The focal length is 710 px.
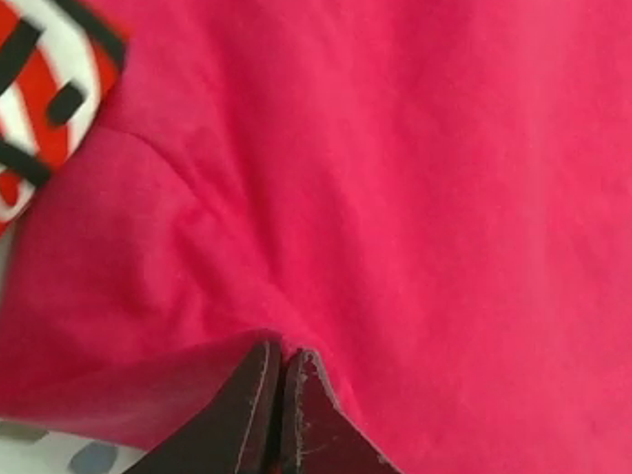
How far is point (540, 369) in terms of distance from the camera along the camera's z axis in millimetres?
358

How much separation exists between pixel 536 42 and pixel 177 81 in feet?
0.65

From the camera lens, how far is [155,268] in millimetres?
210

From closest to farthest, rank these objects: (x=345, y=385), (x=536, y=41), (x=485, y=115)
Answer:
(x=345, y=385), (x=485, y=115), (x=536, y=41)

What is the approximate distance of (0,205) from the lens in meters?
0.17

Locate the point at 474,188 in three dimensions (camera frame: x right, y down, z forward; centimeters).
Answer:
(7.1, -2.2, 31.9)

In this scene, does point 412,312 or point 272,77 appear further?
point 412,312

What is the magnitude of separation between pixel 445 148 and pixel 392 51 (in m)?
0.05

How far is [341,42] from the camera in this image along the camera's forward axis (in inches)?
10.78

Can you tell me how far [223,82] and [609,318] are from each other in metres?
0.29

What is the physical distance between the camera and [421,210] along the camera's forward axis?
11.93 inches

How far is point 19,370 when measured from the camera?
0.641 feet

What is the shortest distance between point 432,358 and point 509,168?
9.7 cm

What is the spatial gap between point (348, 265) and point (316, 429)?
0.577 ft

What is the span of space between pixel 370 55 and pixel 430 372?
0.14 m

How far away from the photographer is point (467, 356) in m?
0.32

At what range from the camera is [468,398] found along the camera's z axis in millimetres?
320

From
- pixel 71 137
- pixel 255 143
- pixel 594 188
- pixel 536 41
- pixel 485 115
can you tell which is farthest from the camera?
pixel 594 188

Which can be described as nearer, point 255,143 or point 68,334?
point 68,334

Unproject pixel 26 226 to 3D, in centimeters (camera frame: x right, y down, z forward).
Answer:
(-8.1, -0.3, 19.8)

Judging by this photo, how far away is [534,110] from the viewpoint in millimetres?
348

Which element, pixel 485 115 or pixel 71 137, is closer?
pixel 71 137

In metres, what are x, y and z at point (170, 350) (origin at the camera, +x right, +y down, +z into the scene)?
(-0.043, 0.034, 0.210)
